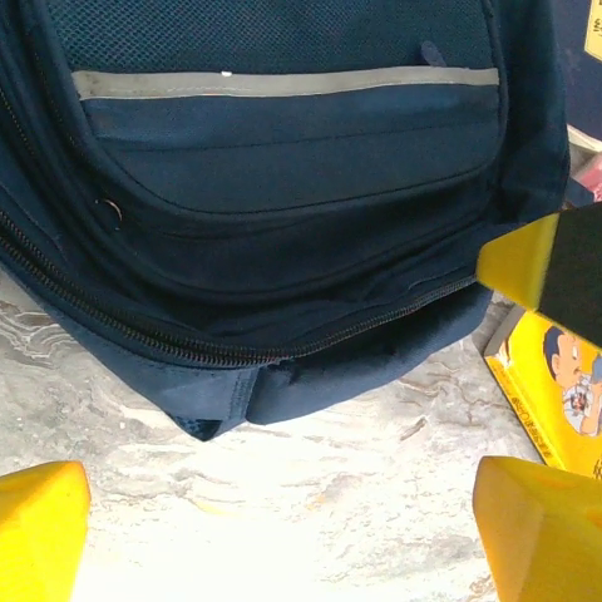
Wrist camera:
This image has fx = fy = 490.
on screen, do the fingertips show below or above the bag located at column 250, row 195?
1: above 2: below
2
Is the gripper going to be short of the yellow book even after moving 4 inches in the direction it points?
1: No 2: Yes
2
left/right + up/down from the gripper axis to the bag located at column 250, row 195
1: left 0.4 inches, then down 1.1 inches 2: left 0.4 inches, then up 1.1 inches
2
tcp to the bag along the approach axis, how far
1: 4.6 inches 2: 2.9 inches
1
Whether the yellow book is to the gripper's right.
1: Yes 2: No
1
